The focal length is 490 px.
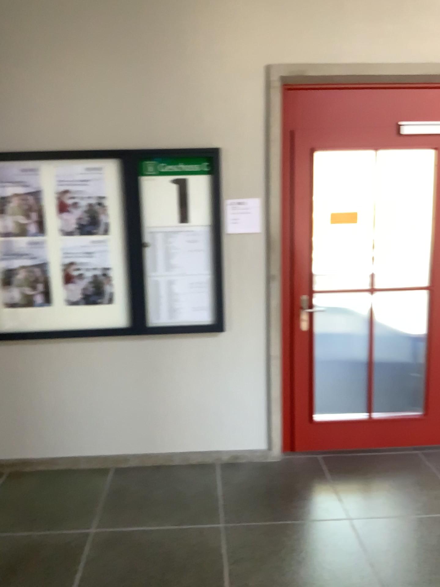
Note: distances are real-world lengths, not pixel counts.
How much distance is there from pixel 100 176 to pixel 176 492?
1924 millimetres

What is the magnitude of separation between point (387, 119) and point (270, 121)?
0.74 metres

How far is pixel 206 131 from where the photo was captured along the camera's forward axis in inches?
116

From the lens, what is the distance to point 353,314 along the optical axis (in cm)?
320

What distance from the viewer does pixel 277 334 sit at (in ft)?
10.5

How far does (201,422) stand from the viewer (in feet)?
10.6

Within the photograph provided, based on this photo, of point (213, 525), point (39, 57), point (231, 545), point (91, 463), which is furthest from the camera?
point (91, 463)

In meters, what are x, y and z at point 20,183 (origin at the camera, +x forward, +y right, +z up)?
(2.96, -1.19, 0.62)

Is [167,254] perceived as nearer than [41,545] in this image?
No

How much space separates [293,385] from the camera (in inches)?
130

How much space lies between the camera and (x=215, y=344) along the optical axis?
3.16 meters

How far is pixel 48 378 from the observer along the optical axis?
3141 millimetres

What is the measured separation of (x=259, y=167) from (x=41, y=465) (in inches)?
92.3

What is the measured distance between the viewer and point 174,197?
3000 millimetres

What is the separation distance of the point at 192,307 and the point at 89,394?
0.87 m

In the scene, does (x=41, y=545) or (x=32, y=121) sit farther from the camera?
(x=32, y=121)

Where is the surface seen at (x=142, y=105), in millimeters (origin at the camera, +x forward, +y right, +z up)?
(2910, -453, 1069)

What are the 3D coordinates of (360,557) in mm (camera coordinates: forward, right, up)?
(2342, 668, -1281)

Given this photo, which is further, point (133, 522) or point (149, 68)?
point (149, 68)

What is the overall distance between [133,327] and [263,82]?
5.53 ft

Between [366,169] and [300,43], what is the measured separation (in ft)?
2.78

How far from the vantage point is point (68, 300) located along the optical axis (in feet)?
10.0

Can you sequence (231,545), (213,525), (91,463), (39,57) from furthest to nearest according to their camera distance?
(91,463) > (39,57) > (213,525) > (231,545)
